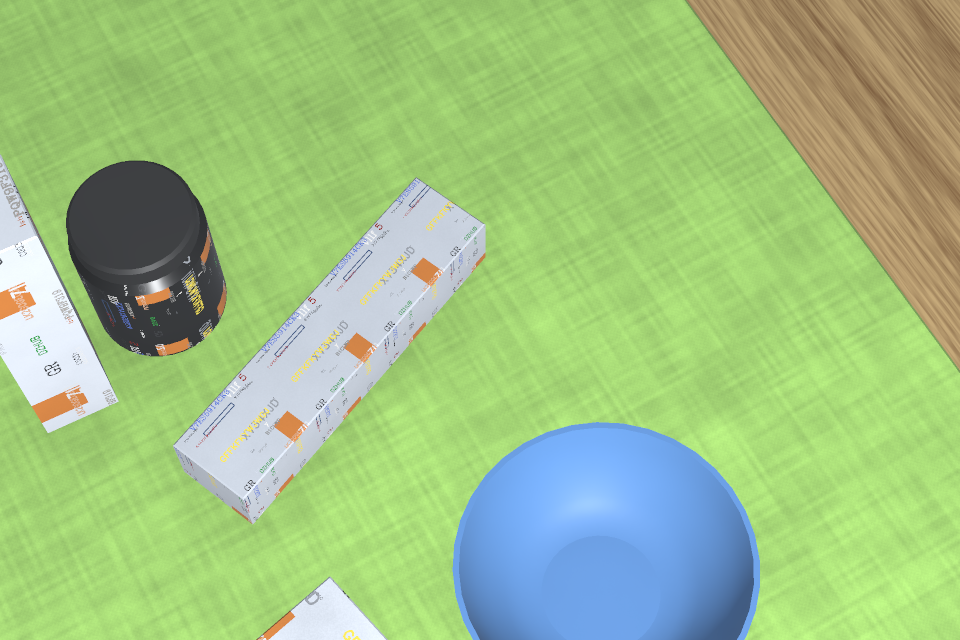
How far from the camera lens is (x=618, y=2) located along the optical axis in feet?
3.49

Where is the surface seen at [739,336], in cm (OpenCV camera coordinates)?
(14.1, 0.9, 97.1)

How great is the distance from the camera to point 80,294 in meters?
0.98

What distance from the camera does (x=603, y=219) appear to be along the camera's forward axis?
100.2 cm

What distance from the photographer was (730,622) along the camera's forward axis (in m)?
0.87

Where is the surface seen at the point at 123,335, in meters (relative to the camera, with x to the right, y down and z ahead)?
(-0.188, 0.008, 0.944)

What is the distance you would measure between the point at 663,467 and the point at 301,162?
279 millimetres

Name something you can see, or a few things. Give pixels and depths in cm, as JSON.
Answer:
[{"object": "jar", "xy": [146, 257], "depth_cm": 88.1}]

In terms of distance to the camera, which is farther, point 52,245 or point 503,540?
point 52,245

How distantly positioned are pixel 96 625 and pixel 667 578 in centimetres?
29.0

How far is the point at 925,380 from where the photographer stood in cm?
96.0

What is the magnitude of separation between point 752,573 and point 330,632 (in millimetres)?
205

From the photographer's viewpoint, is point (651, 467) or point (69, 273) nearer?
point (651, 467)

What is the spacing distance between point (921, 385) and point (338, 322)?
313 mm

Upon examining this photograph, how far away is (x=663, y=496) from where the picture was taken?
91.2cm

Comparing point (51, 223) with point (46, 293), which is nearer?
point (46, 293)

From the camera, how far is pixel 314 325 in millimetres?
931

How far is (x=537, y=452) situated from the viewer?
0.90 metres
